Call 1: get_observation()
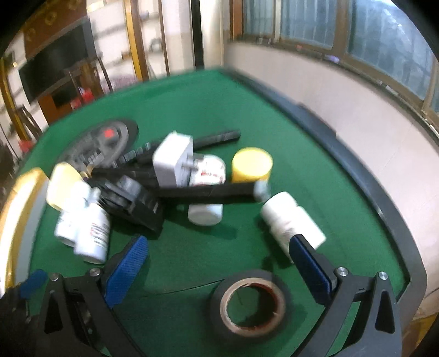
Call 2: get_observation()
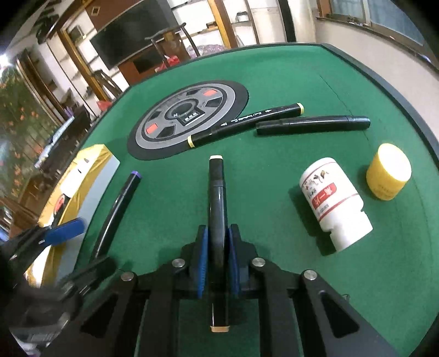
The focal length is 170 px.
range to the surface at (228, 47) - 154.0cm
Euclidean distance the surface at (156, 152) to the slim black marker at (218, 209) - 14.5cm
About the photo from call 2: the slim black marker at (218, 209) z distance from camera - 12.6cm
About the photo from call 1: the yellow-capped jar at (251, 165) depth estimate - 16.1cm
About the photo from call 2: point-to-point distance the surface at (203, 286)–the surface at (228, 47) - 225.8cm
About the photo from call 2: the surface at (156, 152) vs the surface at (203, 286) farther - the surface at (156, 152)
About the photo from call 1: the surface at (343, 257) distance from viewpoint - 12.3cm
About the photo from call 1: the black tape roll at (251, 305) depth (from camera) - 10.9cm
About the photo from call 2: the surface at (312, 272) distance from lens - 6.5cm
